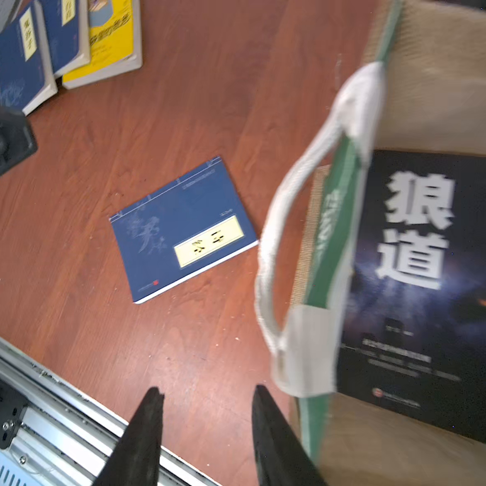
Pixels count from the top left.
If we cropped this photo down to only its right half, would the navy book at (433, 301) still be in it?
Yes
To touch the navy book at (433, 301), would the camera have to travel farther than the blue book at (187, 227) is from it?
No
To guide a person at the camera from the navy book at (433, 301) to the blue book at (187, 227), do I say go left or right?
Left
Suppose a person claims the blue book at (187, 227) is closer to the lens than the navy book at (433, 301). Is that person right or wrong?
Wrong
